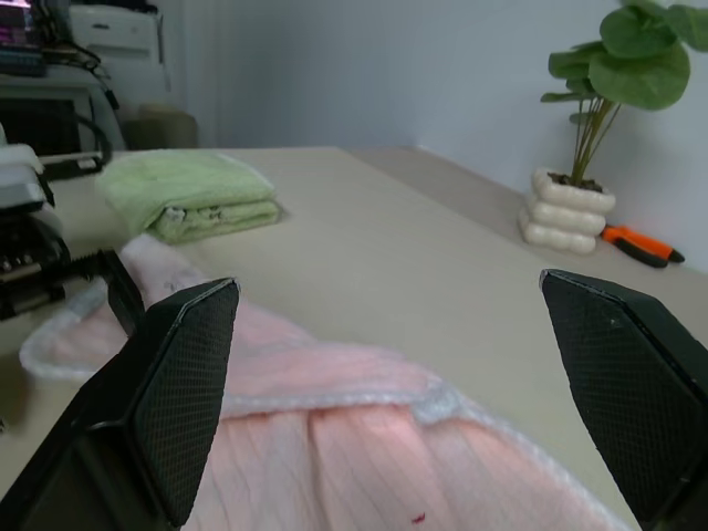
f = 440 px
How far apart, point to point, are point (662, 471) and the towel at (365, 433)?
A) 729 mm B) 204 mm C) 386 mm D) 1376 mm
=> B
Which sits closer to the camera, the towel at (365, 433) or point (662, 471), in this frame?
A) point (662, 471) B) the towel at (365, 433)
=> A
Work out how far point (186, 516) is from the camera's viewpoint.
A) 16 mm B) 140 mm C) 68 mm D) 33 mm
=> C
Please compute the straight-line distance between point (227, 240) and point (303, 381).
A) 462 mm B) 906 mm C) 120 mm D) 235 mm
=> D
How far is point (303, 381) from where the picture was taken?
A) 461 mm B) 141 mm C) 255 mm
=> C
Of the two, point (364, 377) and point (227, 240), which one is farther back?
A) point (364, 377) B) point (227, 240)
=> B
